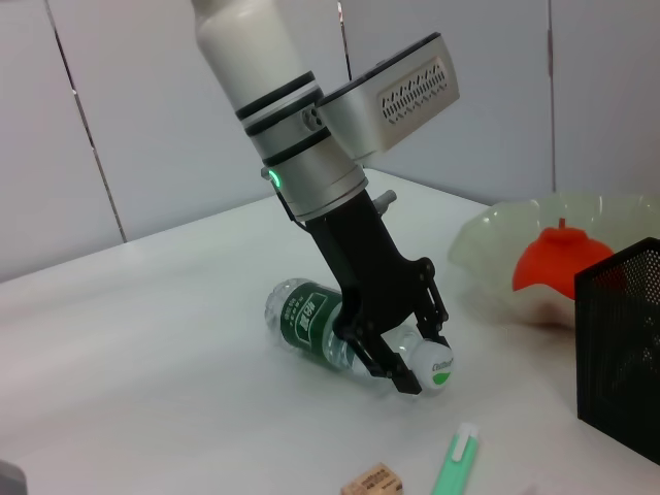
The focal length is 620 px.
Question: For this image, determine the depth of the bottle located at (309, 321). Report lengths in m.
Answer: Approximately 0.503 meters.

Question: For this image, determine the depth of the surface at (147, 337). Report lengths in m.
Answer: Approximately 0.631 meters.

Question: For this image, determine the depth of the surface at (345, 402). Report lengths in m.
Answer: Approximately 0.481 meters.

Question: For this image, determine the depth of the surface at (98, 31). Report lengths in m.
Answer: Approximately 0.801 meters.

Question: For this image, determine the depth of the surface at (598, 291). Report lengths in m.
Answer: Approximately 0.367 meters.

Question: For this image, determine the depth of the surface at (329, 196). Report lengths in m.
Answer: Approximately 0.388 meters.

